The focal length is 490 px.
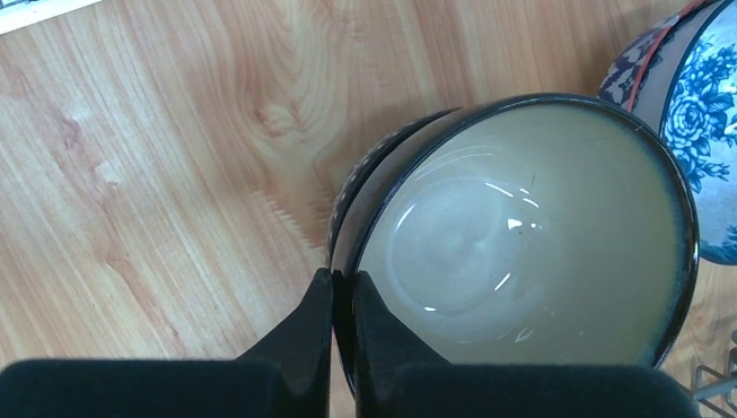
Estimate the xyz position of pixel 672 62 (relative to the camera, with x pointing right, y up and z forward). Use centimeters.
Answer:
(11.6, 5.6, 19.2)

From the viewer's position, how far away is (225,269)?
8.65 inches

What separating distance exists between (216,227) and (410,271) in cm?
9.1

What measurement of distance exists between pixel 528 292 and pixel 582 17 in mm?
153

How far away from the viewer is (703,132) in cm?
25.9

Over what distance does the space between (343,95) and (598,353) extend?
0.483 ft

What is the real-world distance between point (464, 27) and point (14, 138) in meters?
0.200

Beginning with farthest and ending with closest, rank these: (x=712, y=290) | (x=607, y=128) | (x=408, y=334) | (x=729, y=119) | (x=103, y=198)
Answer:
(x=712, y=290) → (x=729, y=119) → (x=103, y=198) → (x=607, y=128) → (x=408, y=334)

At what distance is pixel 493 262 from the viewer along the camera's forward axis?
0.625 ft

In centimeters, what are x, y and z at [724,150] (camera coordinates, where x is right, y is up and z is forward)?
(18.4, 3.0, 25.9)

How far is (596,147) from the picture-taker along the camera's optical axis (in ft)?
0.524

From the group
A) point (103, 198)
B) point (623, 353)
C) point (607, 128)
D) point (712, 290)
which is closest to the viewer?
point (607, 128)

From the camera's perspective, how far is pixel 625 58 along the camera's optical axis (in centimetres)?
22.1

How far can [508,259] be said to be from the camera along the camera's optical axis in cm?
19.0

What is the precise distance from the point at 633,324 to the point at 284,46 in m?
0.174

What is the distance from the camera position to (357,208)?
0.142 m

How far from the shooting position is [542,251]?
0.616 feet

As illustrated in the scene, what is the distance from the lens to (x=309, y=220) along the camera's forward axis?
22.8 centimetres

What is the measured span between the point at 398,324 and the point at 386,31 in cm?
16.2

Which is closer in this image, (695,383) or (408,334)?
(408,334)

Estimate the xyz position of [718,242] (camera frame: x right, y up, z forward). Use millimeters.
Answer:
(159, -15, 227)

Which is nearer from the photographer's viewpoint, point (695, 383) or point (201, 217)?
point (201, 217)

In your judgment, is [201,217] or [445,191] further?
[201,217]
